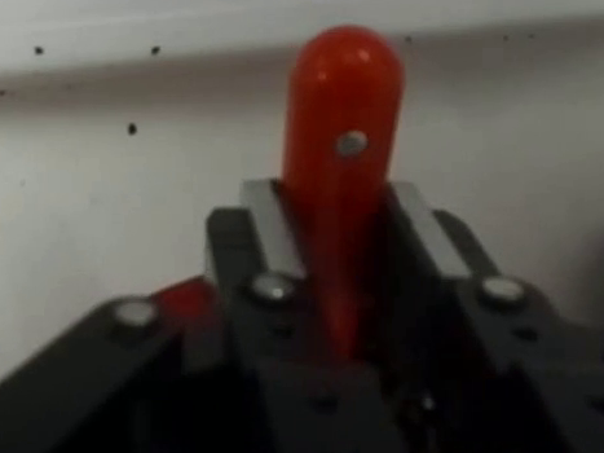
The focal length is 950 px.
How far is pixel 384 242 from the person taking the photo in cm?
16.5

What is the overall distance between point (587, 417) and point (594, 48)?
15.5 cm

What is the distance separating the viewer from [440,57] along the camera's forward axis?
0.235 metres

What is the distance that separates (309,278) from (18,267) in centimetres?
11.2

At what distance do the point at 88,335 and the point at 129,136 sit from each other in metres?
0.116

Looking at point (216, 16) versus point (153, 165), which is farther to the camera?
point (153, 165)

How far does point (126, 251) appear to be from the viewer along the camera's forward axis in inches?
9.06

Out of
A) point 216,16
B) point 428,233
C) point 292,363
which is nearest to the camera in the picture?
point 292,363

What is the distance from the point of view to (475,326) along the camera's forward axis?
12.8 centimetres

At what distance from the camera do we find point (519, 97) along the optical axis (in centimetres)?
24.0

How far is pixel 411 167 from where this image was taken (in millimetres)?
238

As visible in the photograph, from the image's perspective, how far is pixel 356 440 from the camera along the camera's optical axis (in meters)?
0.097

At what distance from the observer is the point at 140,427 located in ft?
0.395

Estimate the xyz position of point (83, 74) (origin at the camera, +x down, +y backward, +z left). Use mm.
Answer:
(-34, -204, 48)

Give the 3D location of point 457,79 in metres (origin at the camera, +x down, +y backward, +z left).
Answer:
(-0.036, -0.237, -0.037)

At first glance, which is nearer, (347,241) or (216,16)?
(347,241)

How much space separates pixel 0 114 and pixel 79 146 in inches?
0.81

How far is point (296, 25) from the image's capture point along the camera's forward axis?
0.669 ft

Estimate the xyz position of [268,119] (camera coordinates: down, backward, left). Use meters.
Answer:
(-0.026, -0.231, 0.008)

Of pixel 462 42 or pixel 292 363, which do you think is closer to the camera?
pixel 292 363

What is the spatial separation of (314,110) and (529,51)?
9.9cm

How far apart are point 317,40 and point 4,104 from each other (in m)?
0.096

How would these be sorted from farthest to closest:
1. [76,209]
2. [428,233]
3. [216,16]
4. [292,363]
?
[76,209], [216,16], [428,233], [292,363]
